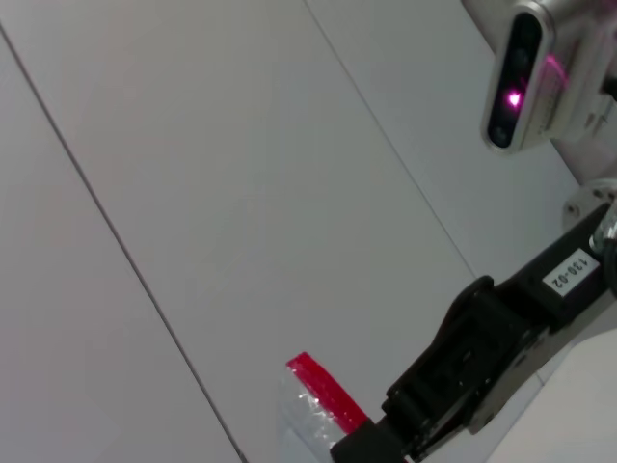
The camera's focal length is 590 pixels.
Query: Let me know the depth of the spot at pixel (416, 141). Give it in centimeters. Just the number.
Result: 70.9
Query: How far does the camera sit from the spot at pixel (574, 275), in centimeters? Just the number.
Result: 27.5
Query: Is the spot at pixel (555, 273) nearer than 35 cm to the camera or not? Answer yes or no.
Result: Yes
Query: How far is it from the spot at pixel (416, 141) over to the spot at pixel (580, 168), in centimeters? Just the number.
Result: 26.5
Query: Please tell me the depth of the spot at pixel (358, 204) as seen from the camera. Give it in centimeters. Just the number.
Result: 62.0
